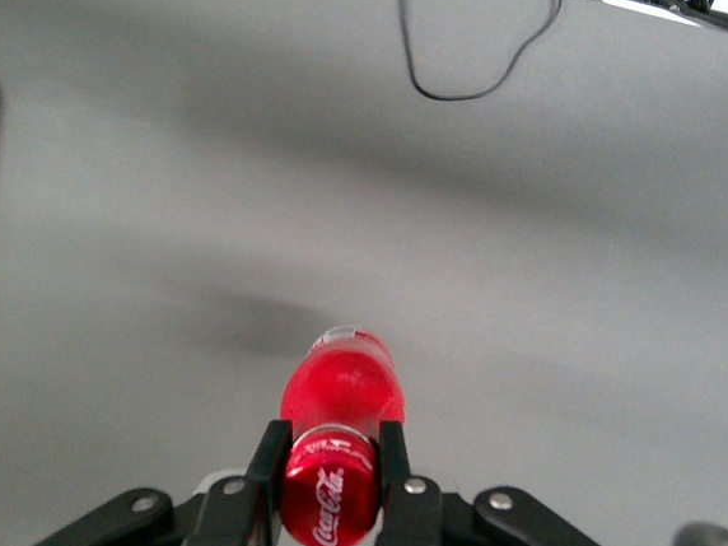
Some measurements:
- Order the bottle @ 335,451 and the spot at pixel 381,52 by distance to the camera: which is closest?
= bottle @ 335,451
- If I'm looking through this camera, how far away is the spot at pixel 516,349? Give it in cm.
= 49.2
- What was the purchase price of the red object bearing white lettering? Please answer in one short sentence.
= The price cannot be determined from the photo.
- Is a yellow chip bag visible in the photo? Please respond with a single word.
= No
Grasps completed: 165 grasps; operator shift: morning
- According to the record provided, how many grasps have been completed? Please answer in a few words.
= 165 grasps
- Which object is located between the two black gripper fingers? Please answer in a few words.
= A red Coca-Cola container
